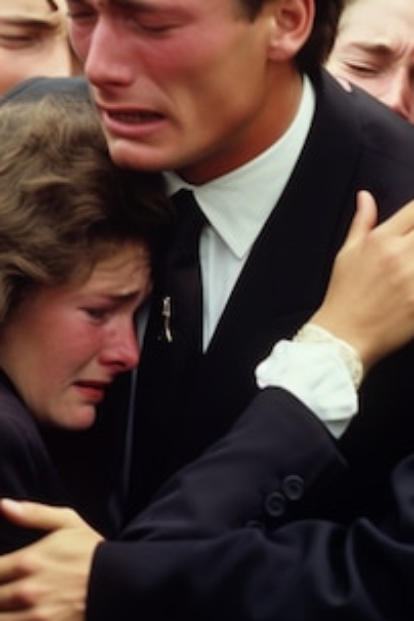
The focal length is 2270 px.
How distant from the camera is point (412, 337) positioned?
3675mm

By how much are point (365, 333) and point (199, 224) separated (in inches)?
15.7

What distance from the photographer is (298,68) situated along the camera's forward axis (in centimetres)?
385

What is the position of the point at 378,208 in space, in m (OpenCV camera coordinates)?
(0.29, -0.17, 3.83)

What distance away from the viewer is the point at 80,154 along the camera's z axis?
3855mm

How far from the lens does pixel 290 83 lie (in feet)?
12.6

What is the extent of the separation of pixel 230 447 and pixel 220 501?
93 millimetres

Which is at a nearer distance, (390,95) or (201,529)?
(201,529)

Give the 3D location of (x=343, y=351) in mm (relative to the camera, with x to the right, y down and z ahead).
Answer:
(219, 66, 3633)

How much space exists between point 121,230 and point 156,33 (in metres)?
0.37

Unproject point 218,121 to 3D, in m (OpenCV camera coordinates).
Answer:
(0.02, -0.31, 3.72)

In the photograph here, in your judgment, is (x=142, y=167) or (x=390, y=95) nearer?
(x=142, y=167)

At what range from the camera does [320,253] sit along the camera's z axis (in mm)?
3822

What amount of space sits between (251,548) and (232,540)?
0.10 feet

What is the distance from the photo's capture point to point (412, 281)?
12.0 feet

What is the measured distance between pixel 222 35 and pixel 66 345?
1.95 ft

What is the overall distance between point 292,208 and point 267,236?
0.21 feet

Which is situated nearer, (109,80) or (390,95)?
(109,80)

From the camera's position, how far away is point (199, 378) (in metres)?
3.81

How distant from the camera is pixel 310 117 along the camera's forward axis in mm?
3868

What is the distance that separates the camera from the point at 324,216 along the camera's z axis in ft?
12.5
